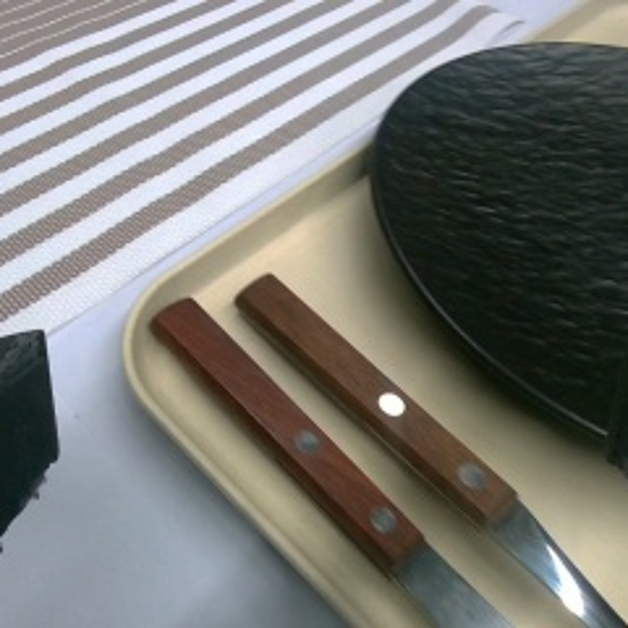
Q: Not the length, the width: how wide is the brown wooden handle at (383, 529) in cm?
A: ~1.3 cm
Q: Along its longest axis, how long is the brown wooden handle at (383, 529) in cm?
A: ~9.5 cm
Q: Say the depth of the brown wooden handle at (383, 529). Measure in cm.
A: ~13.8 cm
